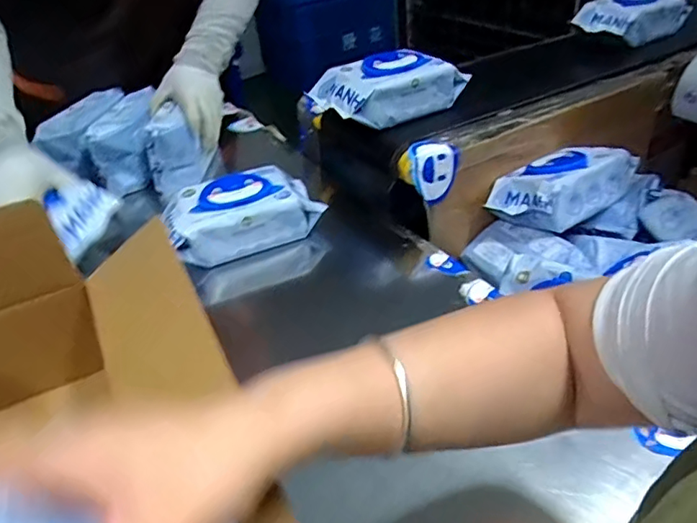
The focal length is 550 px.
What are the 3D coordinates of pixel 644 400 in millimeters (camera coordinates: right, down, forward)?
(151, 71, 280)

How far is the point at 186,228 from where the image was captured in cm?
71.7

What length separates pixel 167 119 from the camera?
0.914 metres

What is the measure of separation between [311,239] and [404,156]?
7.15 inches

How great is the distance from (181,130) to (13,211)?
0.482m

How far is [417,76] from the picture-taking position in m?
0.834

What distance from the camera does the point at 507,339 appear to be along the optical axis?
12.52 inches

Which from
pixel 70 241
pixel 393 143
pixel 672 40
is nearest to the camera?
pixel 70 241

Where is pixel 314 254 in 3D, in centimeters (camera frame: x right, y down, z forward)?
(-5.2, -1.0, 83.3)

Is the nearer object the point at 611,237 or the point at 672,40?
the point at 611,237

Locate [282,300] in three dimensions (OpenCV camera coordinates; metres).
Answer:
(-0.128, 0.075, 1.063)

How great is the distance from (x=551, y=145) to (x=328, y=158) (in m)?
0.394

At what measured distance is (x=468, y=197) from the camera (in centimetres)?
85.8

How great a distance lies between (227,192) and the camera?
750 millimetres

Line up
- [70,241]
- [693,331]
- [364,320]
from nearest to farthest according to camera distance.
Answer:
[693,331], [70,241], [364,320]

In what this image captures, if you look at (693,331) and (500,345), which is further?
(500,345)

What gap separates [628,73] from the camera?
1.037 metres

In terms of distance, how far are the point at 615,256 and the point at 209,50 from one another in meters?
0.783

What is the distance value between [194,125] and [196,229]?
282mm

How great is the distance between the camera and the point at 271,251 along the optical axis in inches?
30.74

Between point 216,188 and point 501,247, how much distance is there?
0.426 metres

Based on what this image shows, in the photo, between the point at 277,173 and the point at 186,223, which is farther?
the point at 277,173

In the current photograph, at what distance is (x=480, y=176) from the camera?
2.796 ft
